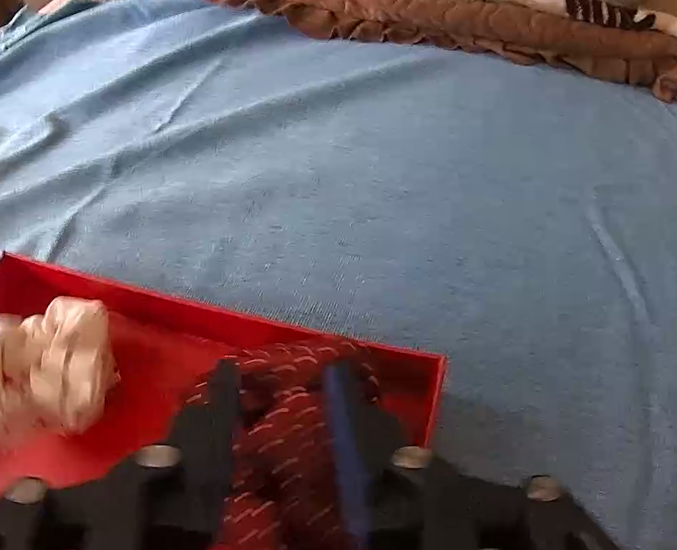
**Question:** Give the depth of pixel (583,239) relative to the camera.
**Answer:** 21.9 cm

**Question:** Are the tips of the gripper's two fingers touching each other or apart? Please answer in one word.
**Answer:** Apart.

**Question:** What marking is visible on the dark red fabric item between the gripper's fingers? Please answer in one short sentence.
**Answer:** It is marked with short, pale dashes.

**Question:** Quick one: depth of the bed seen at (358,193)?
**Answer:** 24.6 cm

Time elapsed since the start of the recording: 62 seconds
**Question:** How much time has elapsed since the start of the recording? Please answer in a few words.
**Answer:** 62 seconds.

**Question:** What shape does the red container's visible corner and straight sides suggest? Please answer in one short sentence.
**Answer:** The container appears to be rectangular.

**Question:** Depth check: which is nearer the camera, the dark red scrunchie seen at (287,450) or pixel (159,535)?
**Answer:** pixel (159,535)

